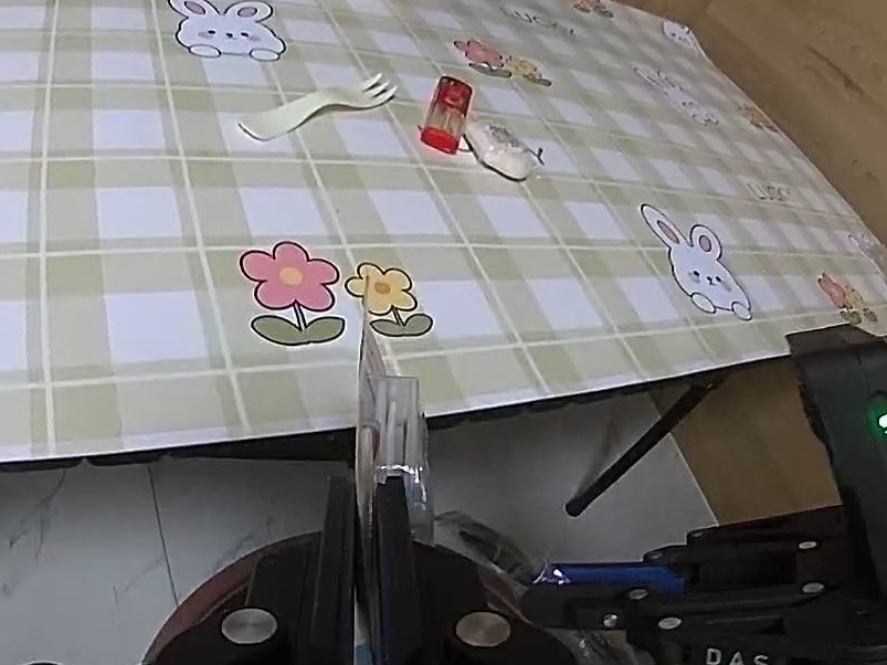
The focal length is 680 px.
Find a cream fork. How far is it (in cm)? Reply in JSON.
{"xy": [306, 106], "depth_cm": 36.8}
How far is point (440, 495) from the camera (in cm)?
81.9
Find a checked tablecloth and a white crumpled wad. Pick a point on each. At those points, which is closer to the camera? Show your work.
Checked tablecloth: pixel (35, 204), depth: about 26.2 cm
White crumpled wad: pixel (505, 149), depth: about 38.2 cm
Depths: 26.2 < 38.2
Closer to the camera: checked tablecloth
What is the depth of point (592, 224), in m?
0.388
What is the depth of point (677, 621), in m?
0.182
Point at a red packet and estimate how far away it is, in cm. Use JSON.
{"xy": [446, 114], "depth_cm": 39.9}
